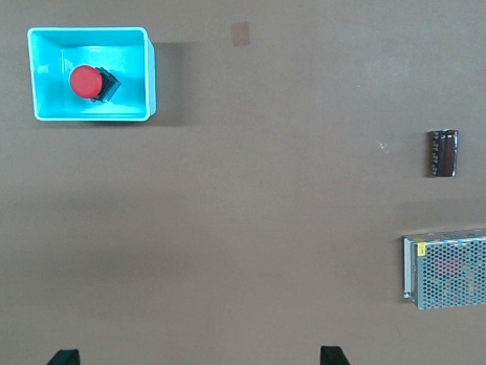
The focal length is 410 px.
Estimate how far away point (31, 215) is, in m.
0.600
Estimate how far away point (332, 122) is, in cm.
55.5
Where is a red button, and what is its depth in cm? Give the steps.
Location: (86, 79)
Opposite edges: (85, 65), (85, 98)
Span in the image = 98 - 65 = 33 px
True span ≈ 3.8 cm
Depth = focal length * true span / span in the image = 410 * 3.8 / 33 = 47.2 cm
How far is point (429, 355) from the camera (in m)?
0.621
